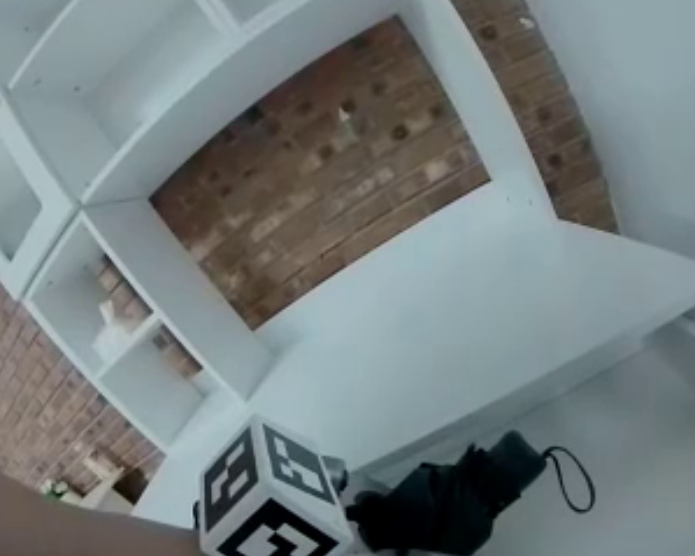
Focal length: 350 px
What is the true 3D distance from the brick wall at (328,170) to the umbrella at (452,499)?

81.7 centimeters

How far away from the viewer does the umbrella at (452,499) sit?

20.3 centimeters

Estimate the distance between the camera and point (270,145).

88.9 centimeters

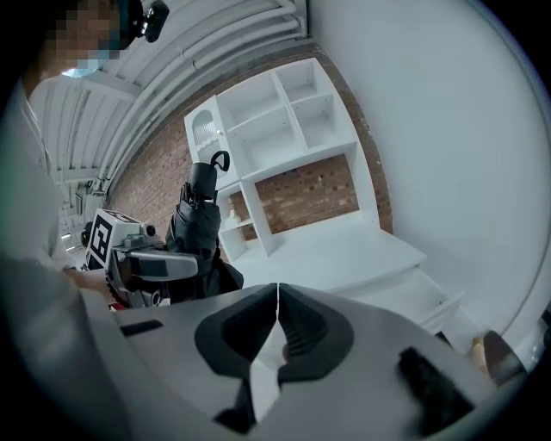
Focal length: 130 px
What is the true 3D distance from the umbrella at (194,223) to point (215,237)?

3.7 centimeters

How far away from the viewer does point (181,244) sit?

13.7 centimeters

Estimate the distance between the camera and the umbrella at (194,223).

14.4 centimeters

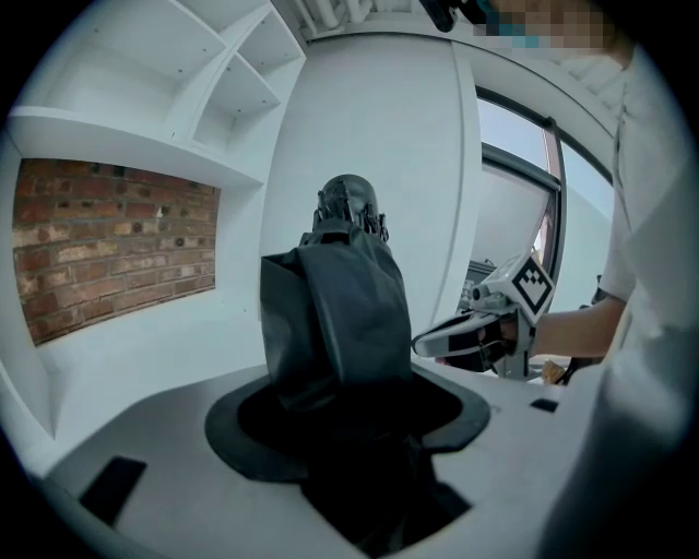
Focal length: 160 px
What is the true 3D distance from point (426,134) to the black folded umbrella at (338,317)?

101.6 centimeters

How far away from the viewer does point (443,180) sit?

66.2 centimeters

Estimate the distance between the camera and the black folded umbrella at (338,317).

6.6 centimeters

